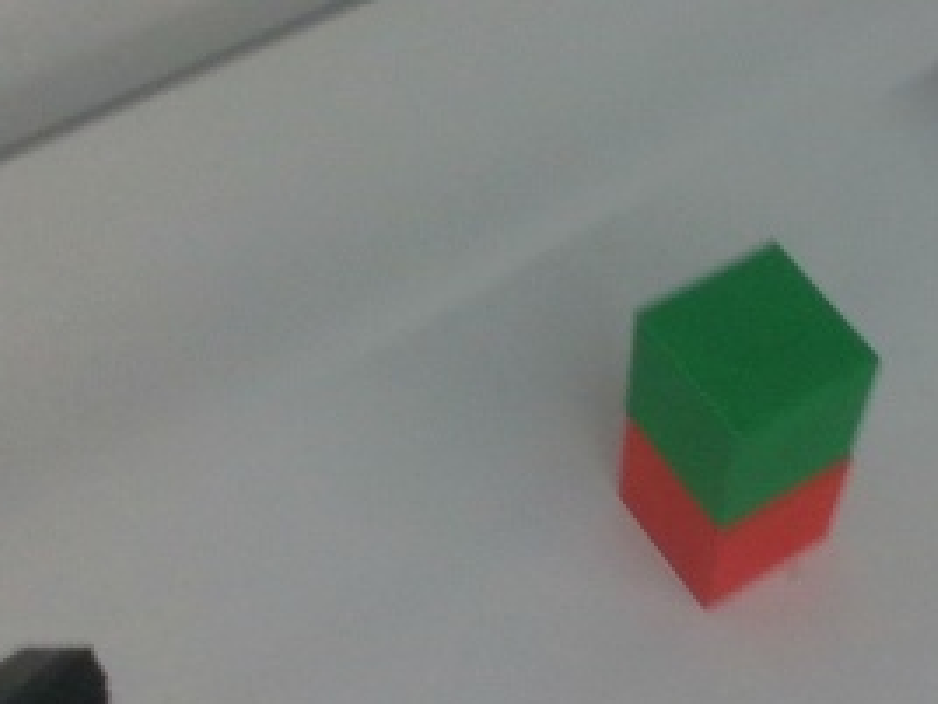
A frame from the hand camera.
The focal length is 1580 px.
How far should the jaws open to grab the green cube at <754, 362> in centimetres?
approximately 6.6 cm
Work out how far the green cube at <754, 362> is from the camera's viewpoint. Measure in centimetres.
approximately 42.7 cm
